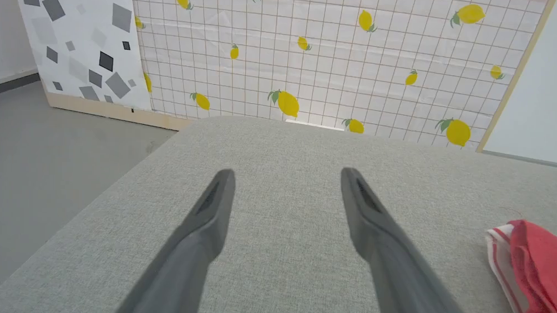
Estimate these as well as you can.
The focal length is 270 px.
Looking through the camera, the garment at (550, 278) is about 18.8 centimetres away.
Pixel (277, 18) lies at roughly 85.3 centimetres from the camera.
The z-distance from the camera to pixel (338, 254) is 24.3 centimetres.
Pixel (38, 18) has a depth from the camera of 100.2 centimetres.
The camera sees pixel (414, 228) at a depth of 27.1 centimetres.
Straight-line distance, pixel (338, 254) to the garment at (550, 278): 15.5 centimetres.
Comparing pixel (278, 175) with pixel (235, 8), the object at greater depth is pixel (235, 8).
